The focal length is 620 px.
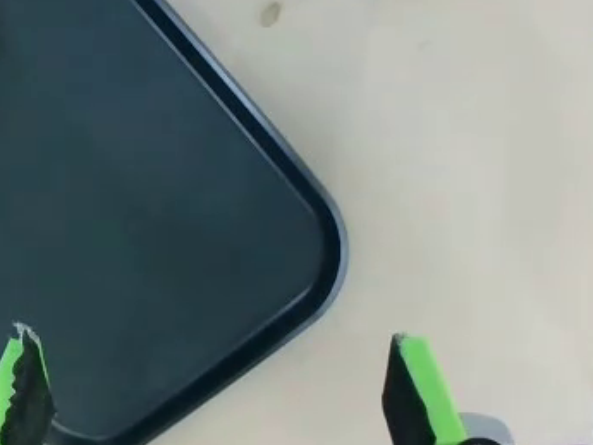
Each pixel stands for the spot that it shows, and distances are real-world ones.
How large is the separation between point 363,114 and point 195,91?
0.104 m

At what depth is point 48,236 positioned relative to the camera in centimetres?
38.0

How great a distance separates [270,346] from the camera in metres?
0.385

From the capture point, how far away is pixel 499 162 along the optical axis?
387mm

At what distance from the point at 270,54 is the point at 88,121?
0.121m

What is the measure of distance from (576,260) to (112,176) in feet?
1.022

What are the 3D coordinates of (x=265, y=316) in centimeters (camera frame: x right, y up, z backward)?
(-1.9, -6.0, -39.0)

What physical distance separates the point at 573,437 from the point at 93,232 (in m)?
0.373

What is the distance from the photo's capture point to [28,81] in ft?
1.200

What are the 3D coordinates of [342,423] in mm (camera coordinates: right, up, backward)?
(34, -137, -411)

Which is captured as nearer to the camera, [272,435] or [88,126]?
[88,126]

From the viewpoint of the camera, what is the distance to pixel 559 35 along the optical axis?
1.230 feet

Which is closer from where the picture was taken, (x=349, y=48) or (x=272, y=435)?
(x=349, y=48)

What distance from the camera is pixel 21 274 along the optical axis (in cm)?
38.4

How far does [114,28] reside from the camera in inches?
14.25

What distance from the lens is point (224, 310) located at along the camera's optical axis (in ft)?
1.274

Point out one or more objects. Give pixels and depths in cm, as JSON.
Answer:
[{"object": "black tray", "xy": [119, 184], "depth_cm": 37.6}, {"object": "table", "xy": [513, 148], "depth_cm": 38.6}]
